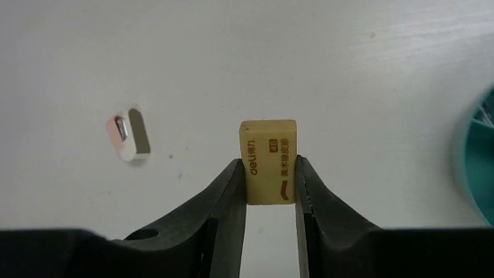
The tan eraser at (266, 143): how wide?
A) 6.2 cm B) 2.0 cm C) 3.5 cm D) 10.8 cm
B
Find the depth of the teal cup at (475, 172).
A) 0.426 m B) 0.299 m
B
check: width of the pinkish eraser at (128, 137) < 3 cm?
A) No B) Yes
A
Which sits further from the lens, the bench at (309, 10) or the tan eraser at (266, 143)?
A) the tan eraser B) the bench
B
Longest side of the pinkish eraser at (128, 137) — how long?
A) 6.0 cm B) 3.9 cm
A
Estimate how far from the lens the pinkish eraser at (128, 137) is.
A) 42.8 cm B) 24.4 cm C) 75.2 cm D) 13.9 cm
A
